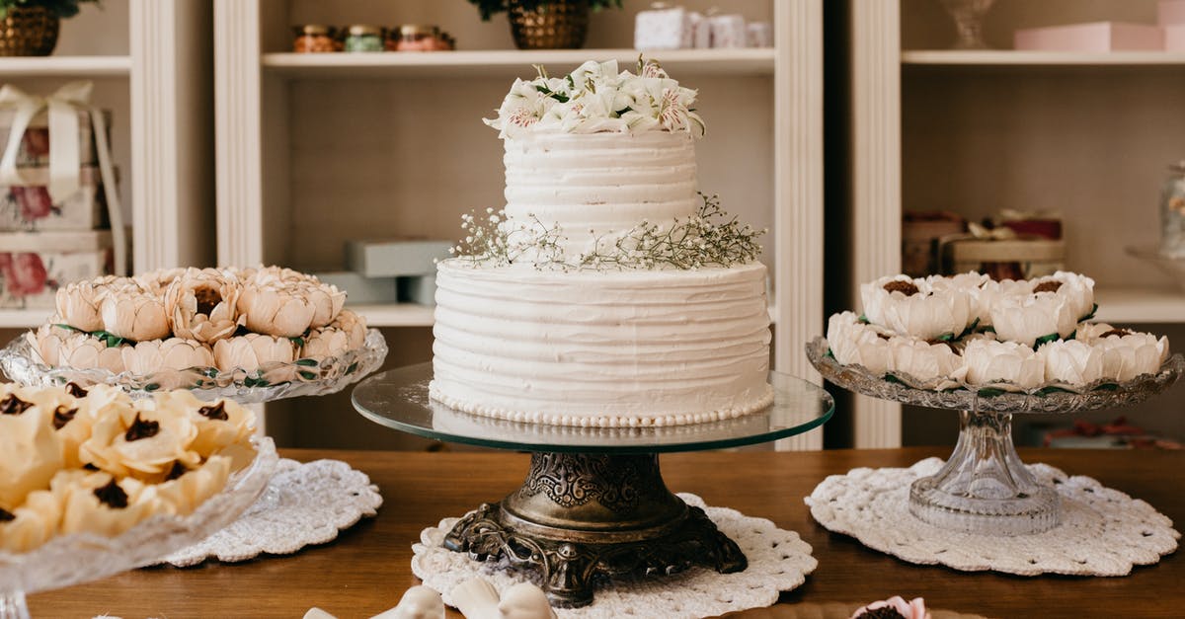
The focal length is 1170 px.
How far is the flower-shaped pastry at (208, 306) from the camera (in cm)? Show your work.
Edge pixels: (164, 300), (238, 300)
Physical size ≈ 7.3 cm
Size in pixels = 238 - 164 = 74 px
Depth = focal length × physical size / size in pixels = 1170 × 7.3 / 74 = 115.4 cm
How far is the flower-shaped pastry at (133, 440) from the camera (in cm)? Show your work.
Edge pixels: (79, 446), (203, 460)
Physical size ≈ 7.2 cm
Size in pixels = √((203 - 79)² + (460 - 446)²) = 125 px
Depth = focal length × physical size / size in pixels = 1170 × 7.2 / 125 = 67.4 cm
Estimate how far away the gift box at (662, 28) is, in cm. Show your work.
Edge pixels: (634, 30), (691, 30)
Physical size ≈ 10.7 cm
Size in pixels = 691 - 634 = 57 px
Depth = focal length × physical size / size in pixels = 1170 × 10.7 / 57 = 219.6 cm
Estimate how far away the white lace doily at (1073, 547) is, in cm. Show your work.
Edge pixels: (810, 510), (1174, 526)
Physical size ≈ 35.0 cm
Size in pixels = √((1174 - 810)² + (526 - 510)²) = 364 px
Depth = focal length × physical size / size in pixels = 1170 × 35.0 / 364 = 112.5 cm
